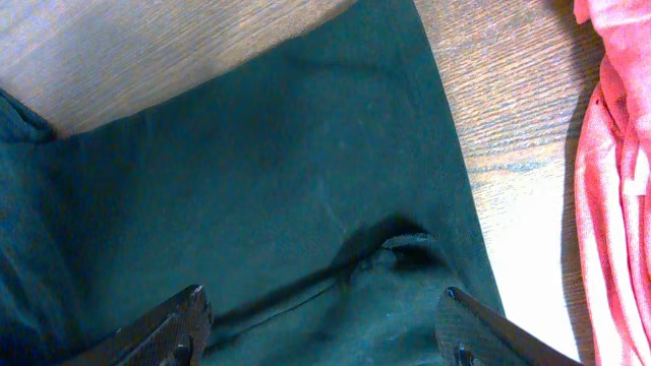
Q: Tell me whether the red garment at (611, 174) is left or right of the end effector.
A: right
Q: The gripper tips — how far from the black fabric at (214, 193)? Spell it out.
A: twenty centimetres
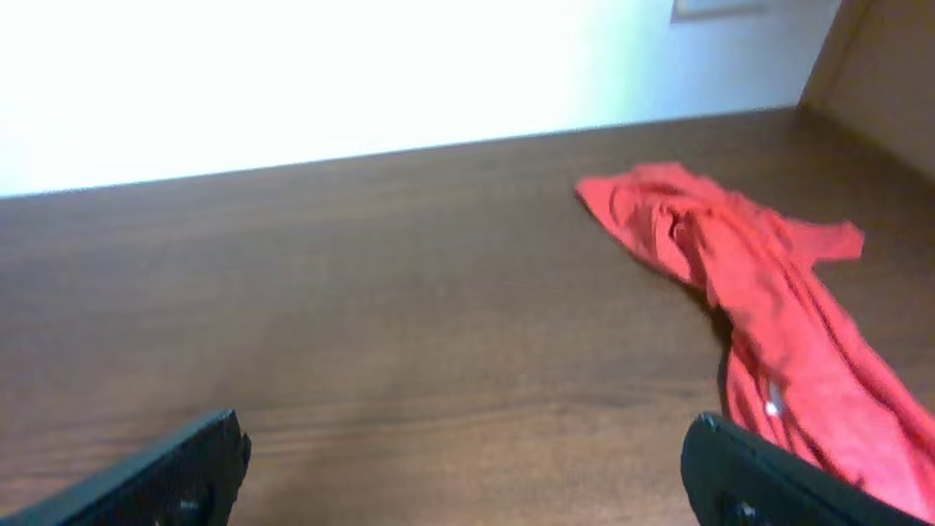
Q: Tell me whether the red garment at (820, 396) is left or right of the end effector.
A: right
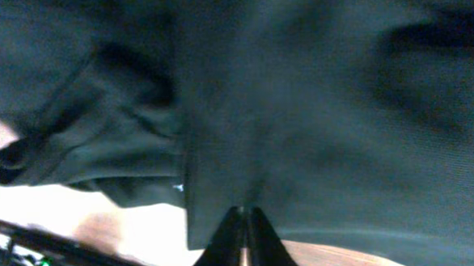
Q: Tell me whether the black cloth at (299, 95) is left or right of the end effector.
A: right
